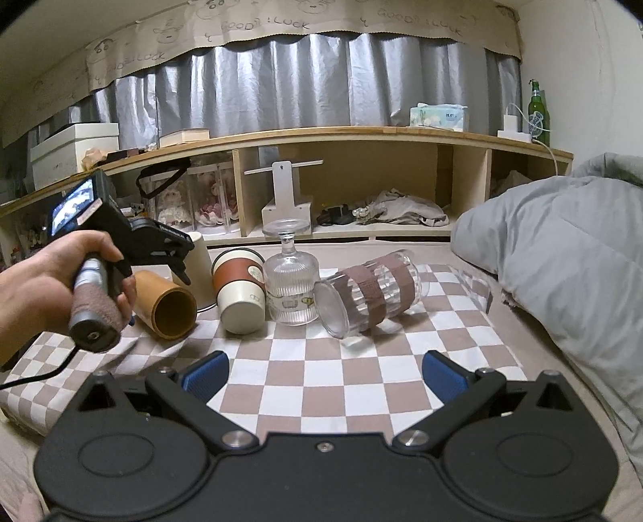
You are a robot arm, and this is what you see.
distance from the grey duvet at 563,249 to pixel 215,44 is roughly 1216 millimeters
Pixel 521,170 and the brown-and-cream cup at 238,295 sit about 1132 millimeters from each other.
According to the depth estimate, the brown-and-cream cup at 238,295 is 351 millimeters from the camera.
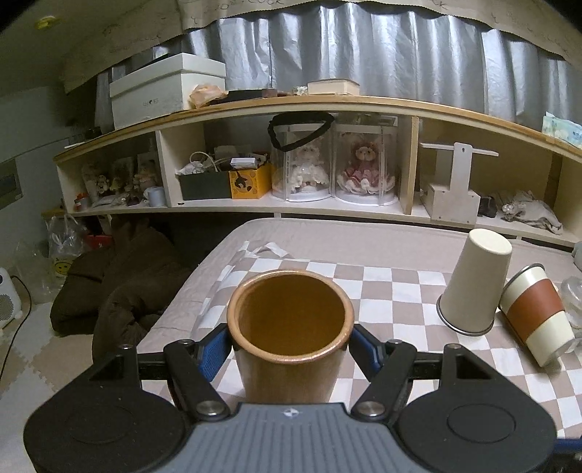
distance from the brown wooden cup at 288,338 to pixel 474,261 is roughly 213 millimeters
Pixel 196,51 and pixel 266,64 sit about 299 millimeters from each other.
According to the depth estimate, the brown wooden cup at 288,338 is 177 millimeters from the camera.
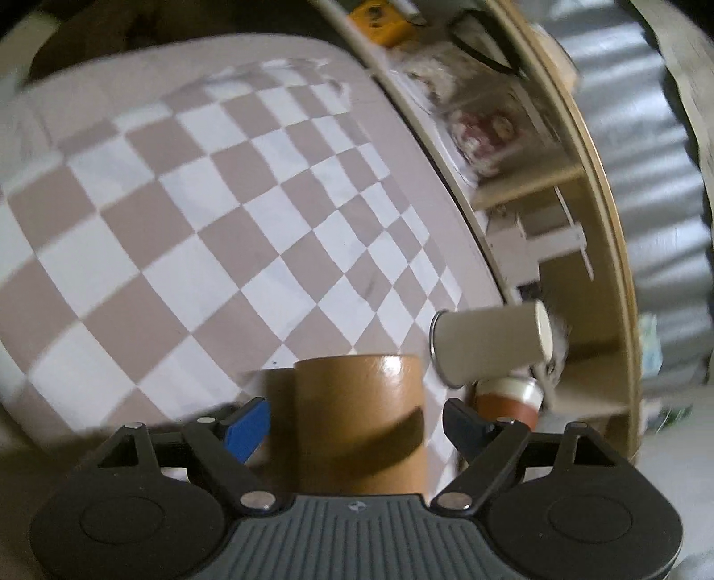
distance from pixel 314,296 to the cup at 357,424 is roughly 109 millimeters
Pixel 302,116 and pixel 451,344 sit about 250 millimeters from each other.
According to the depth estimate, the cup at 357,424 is 137 millimeters from the camera.
